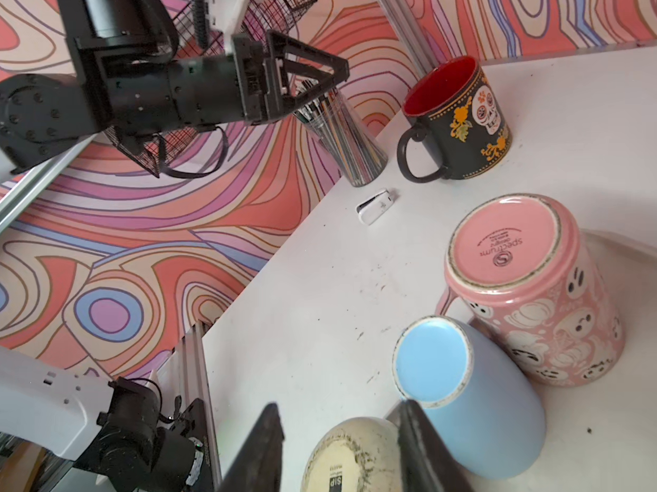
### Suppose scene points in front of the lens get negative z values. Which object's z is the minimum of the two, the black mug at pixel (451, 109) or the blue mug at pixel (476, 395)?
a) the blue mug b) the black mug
b) the black mug

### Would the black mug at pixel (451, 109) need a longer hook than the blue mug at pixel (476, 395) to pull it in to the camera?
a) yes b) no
a) yes

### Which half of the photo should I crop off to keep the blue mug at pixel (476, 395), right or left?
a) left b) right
a) left

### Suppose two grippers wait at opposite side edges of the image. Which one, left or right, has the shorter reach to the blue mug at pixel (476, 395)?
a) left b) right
b) right

